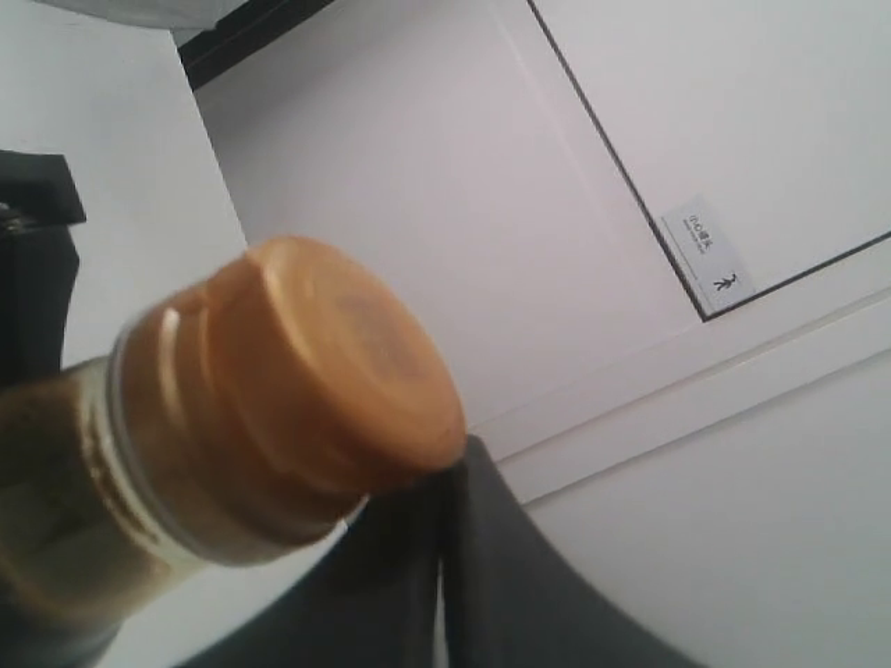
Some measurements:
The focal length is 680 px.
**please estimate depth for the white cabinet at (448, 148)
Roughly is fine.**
That's 1.13 m.

